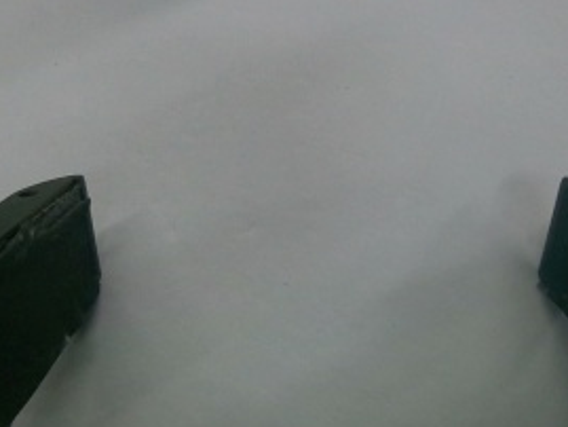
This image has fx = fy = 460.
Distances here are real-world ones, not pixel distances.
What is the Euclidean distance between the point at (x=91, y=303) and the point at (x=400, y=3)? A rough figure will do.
11 centimetres or so.

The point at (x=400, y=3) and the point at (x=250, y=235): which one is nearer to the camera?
The point at (x=250, y=235), I think.

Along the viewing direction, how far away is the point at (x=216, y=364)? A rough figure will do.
9 centimetres, roughly.

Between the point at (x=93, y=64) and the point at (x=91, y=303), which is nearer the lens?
The point at (x=91, y=303) is in front.

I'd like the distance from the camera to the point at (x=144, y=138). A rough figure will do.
11 centimetres, roughly.

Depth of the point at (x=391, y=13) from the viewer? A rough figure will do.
I'd estimate 12 centimetres.

